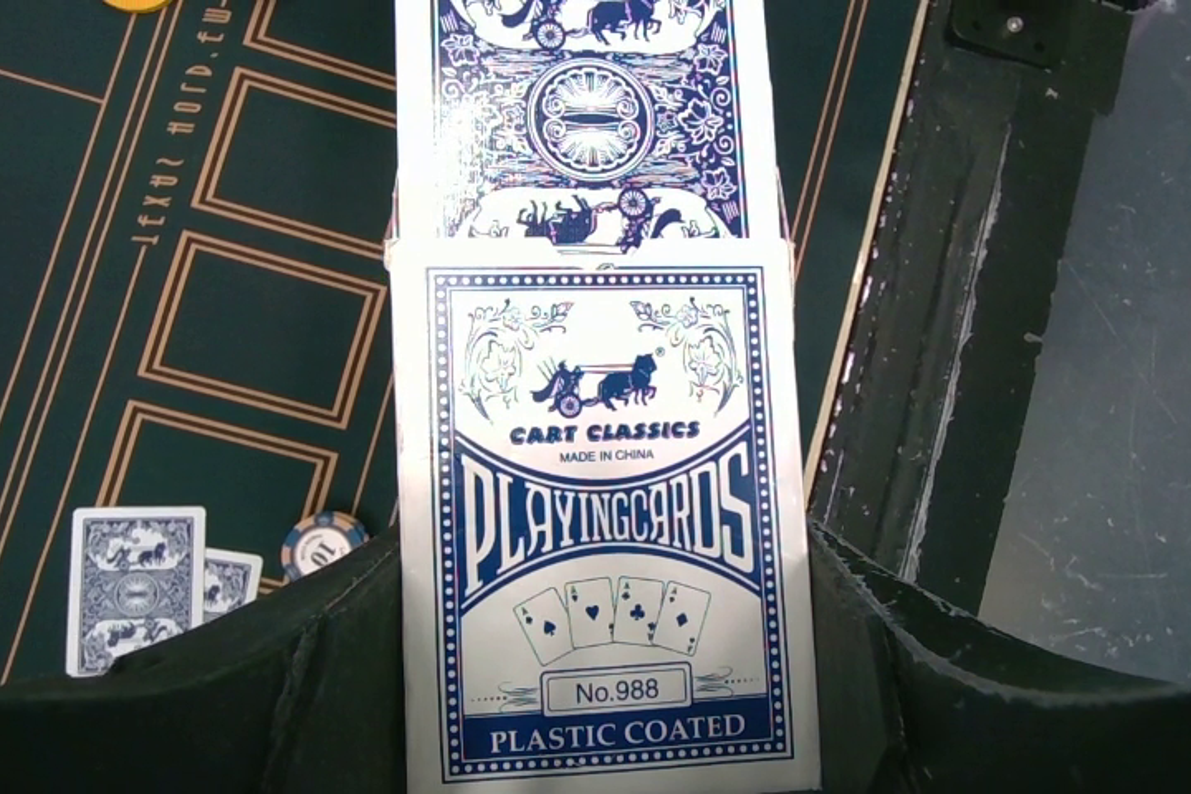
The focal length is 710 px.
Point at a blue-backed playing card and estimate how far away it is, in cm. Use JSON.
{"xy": [136, 545], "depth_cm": 35.7}
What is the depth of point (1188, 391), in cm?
42.5
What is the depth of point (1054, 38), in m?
0.423
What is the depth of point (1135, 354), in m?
0.422
